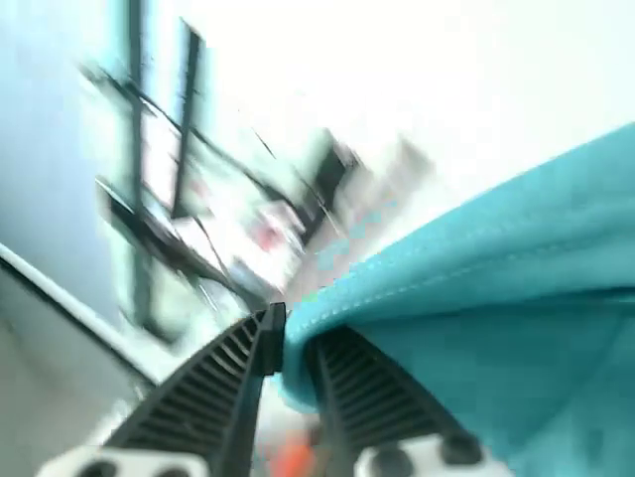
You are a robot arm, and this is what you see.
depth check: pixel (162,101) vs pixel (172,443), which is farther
Pixel (162,101).
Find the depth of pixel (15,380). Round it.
About 285 cm.
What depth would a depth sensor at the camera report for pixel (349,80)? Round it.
About 60 cm.
